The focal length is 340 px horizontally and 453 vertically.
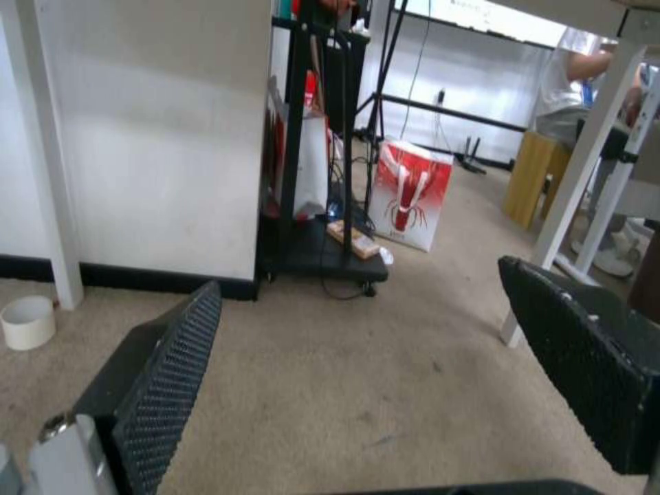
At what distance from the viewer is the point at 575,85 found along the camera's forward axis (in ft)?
5.835

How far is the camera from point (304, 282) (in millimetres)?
1063

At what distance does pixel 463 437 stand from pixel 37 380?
871mm

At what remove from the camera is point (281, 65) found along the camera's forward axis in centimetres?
123.5

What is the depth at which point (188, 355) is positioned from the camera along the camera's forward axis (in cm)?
9.0

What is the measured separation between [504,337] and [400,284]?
34.3cm

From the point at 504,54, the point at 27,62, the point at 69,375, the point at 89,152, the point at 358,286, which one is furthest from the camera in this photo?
the point at 504,54

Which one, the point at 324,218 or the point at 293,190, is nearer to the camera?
the point at 293,190

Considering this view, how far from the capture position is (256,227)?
0.874m

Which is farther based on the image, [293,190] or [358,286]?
[358,286]

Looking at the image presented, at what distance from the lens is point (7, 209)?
0.772 metres

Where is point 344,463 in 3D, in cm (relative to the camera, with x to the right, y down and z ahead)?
(2.7, 29.8, 63.0)

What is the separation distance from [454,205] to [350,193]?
1200 millimetres

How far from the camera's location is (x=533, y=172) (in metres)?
1.904

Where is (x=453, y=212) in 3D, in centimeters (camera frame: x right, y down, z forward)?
(70.0, -17.3, 189.0)

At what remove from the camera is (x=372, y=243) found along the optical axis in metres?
1.136

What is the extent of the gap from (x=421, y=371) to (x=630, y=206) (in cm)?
126.4

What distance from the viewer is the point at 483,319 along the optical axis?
1.105m

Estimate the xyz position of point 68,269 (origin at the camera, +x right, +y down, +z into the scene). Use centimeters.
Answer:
(-60.3, 2.8, 76.1)

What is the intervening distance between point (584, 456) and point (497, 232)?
1169 millimetres

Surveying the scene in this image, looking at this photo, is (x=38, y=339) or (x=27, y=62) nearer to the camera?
(x=27, y=62)

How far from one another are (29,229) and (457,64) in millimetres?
2907

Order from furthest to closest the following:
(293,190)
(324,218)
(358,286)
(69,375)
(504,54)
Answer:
(504,54), (324,218), (358,286), (293,190), (69,375)
